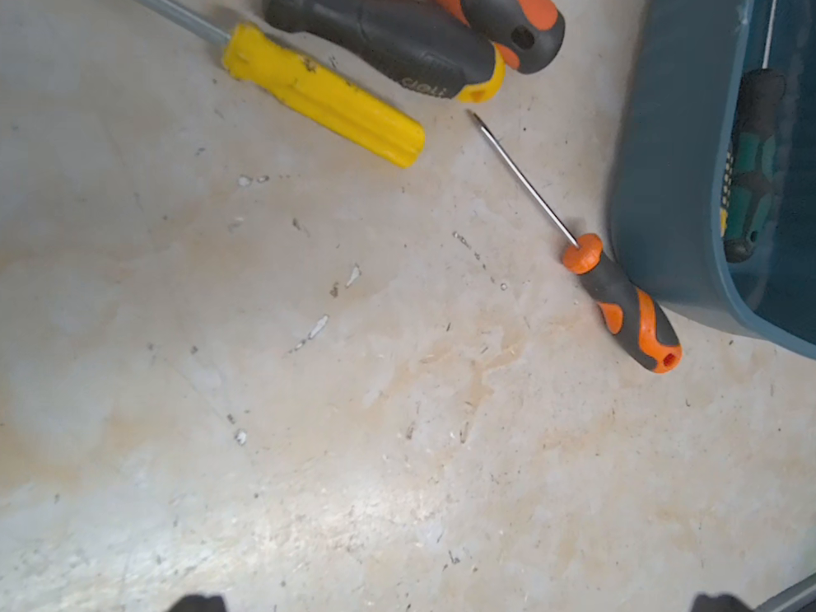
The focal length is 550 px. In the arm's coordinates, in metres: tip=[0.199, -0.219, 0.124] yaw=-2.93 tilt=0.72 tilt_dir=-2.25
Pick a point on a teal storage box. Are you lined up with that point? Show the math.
Teal storage box: at (704, 29)
Going straight down, the gripper lands at: (255, 443)
Error right in the image ≈ 0.173 m
Error up in the image ≈ 0.148 m
Image right, in the arm's axes = (cos(yaw), sin(yaw)) = (cos(-2.93), sin(-2.93)) = (-0.978, -0.210)
Image up, in the arm's axes = (-sin(yaw), cos(yaw)) = (0.210, -0.978)
Move = error right · image right + error up · image up = 0.173 · (-0.978, -0.210) + 0.148 · (0.210, -0.978) = (-0.138, -0.181) m
New position = tip + move = (0.199, -0.219) + (-0.138, -0.181) = (0.061, -0.400) m
Distance to move = √((-0.138)² + (-0.181)²) = 0.228 m
Lined up (within 0.02 m)? 0.228 ≥ 0.02, so no
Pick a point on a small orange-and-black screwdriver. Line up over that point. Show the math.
Small orange-and-black screwdriver: at (623, 303)
Going straight down, the gripper lands at: (255, 443)
Error right in the image ≈ 0.159 m
Error up in the image ≈ 0.040 m
Image right, in the arm's axes = (cos(yaw), sin(yaw)) = (cos(-2.93), sin(-2.93)) = (-0.978, -0.210)
Image up, in the arm's axes = (-sin(yaw), cos(yaw)) = (0.210, -0.978)
Move = error right · image right + error up · image up = 0.159 · (-0.978, -0.210) + 0.040 · (0.210, -0.978) = (-0.147, -0.073) m
New position = tip + move = (0.199, -0.219) + (-0.147, -0.073) = (0.052, -0.292) m
Distance to move = √((-0.147)² + (-0.073)²) = 0.164 m
Lined up before the move (within 0.02 m)? 0.164 ≥ 0.02, so no
